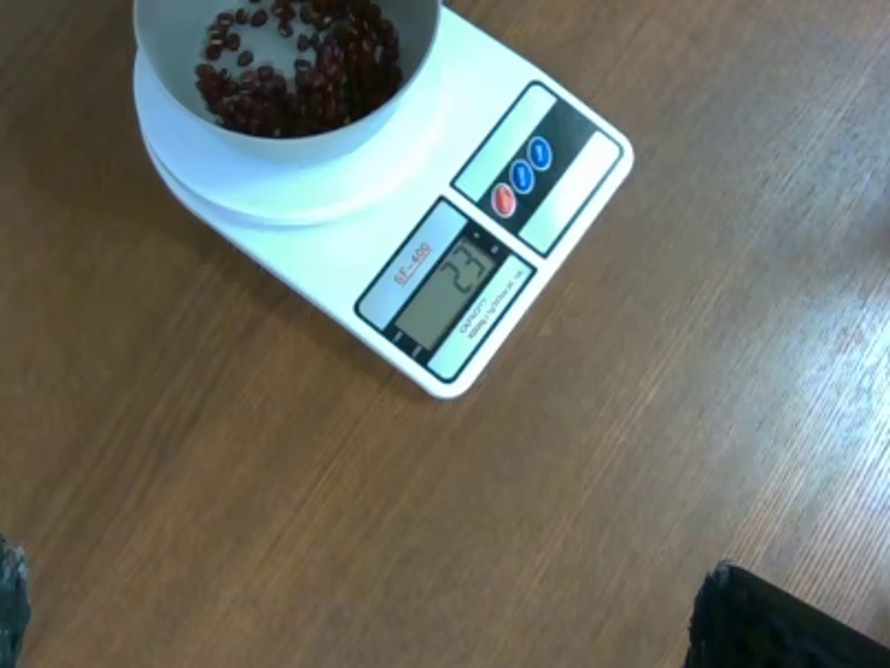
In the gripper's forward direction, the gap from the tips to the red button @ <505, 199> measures two hundred fifty-four millimetres.
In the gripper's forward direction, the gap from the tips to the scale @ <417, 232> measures two hundred forty-two millimetres.
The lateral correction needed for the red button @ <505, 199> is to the right.
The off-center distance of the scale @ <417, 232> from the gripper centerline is twenty-one millimetres right.
